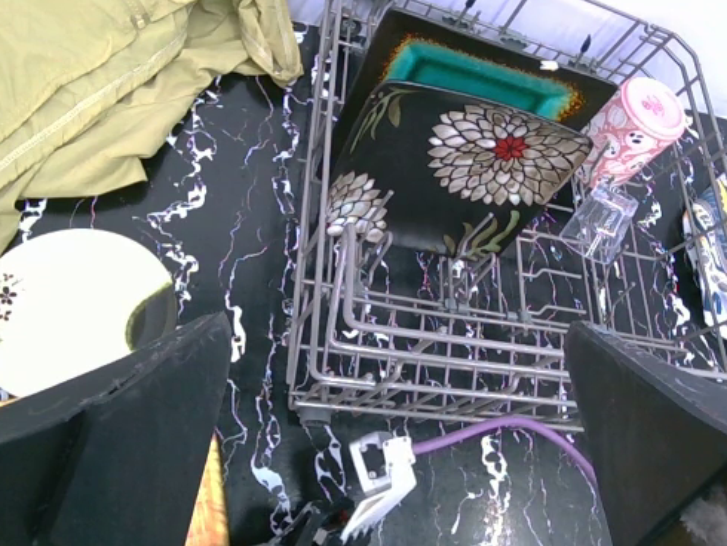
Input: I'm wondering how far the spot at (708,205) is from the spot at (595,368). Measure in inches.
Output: 30.9 inches.
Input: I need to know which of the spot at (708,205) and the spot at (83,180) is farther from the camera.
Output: The spot at (708,205).
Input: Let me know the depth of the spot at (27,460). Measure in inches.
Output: 2.9 inches.
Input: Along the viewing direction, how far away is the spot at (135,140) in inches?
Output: 21.5 inches.
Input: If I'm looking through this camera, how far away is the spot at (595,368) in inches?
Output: 4.9 inches.
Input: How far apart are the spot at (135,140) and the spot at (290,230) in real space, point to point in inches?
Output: 6.5 inches.
